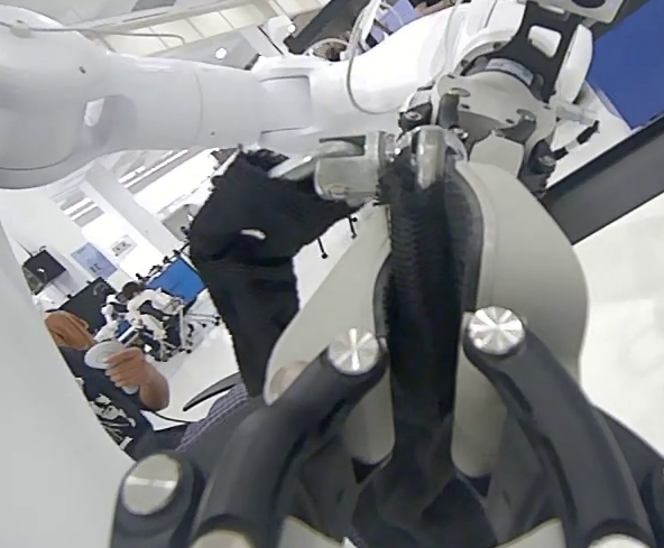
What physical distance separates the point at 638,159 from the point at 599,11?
3.373 ft

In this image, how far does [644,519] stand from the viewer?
62 millimetres

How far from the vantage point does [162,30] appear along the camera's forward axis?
5.735 meters

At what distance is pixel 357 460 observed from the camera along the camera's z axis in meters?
0.096

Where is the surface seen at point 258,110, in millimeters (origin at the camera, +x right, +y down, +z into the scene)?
(-83, -169, 568)

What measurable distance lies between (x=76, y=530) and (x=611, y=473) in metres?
0.348

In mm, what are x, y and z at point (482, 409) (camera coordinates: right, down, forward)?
(23, 22, 87)

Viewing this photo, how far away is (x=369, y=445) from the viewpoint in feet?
0.317

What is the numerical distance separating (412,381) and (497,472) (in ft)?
0.091

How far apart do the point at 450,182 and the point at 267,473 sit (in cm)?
6.3

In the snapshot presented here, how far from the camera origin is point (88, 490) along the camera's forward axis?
0.357 metres

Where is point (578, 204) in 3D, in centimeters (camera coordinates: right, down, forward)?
(55.0, -15.2, 116.5)

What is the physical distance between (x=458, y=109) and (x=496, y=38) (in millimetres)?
88

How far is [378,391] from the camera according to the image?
0.091 meters

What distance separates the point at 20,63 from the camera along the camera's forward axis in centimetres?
41.6

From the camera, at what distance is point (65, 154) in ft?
1.602

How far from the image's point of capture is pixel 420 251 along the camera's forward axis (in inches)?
4.19
